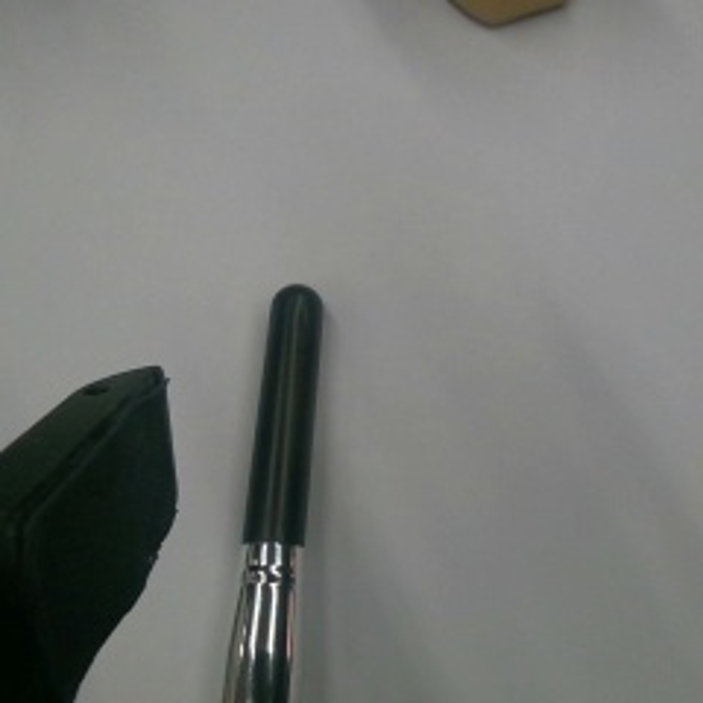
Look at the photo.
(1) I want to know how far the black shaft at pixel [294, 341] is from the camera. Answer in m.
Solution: approx. 0.184 metres
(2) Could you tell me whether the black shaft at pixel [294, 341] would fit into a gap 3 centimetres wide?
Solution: yes
